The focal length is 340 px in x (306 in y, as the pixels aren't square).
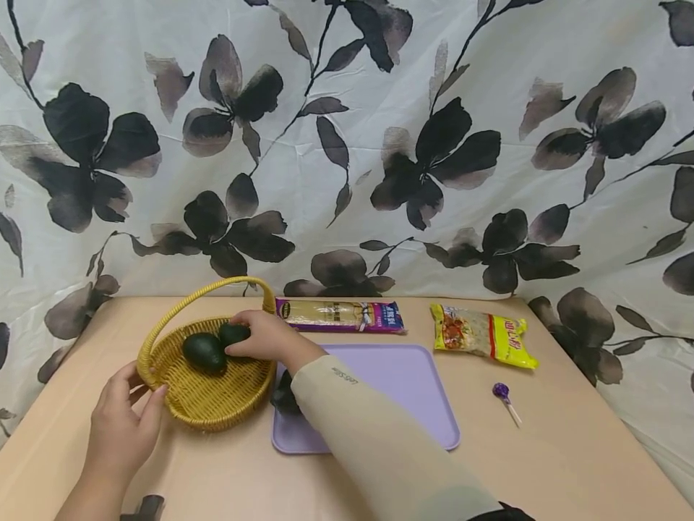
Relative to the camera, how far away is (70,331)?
57.4 cm

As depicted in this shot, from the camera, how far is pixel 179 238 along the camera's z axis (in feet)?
2.176

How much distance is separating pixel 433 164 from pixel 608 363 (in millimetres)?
524

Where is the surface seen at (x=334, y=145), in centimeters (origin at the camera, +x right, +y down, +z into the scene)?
(-2.2, -21.1, 56.0)

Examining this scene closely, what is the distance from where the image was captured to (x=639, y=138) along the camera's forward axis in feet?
1.798

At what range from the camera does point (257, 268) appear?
28.36 inches

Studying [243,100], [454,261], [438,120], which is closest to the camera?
[243,100]

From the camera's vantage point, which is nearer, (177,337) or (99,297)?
(177,337)

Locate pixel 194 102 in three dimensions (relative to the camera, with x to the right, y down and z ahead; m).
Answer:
(-0.228, -0.262, 0.489)

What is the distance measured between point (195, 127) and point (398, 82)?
1.021ft

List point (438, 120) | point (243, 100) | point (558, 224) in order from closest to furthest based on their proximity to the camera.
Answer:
point (243, 100) < point (438, 120) < point (558, 224)

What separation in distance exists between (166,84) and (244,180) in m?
0.194

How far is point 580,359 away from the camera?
73.0 centimetres

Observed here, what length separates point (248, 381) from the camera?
0.598m

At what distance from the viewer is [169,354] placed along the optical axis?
23.22 inches

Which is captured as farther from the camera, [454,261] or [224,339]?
[454,261]

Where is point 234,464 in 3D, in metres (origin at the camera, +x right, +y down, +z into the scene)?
(-0.166, 0.333, 0.487)

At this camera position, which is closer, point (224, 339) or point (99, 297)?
point (224, 339)

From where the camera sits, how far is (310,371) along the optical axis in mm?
418

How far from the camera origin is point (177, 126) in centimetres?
51.8

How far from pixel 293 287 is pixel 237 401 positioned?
0.993ft

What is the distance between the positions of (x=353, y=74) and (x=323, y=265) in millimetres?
409

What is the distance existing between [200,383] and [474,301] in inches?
26.11
